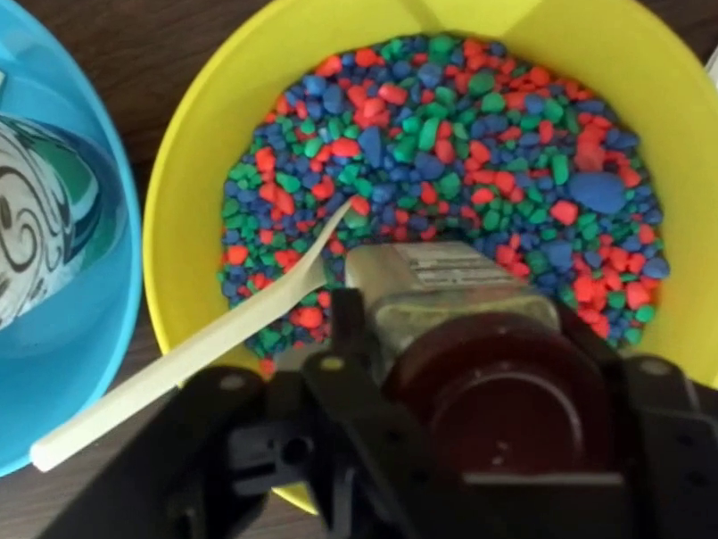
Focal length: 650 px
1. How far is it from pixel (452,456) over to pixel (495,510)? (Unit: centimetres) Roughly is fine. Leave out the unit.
3
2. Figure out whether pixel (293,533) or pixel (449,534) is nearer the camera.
pixel (449,534)
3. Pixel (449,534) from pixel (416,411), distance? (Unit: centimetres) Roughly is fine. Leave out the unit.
5
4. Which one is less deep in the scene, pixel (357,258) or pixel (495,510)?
pixel (495,510)
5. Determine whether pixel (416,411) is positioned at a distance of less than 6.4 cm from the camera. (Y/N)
N
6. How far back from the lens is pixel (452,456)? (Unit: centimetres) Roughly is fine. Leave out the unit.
12
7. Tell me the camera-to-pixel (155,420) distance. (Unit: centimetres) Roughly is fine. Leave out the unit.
10
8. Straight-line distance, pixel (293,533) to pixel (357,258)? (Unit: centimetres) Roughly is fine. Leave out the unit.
15
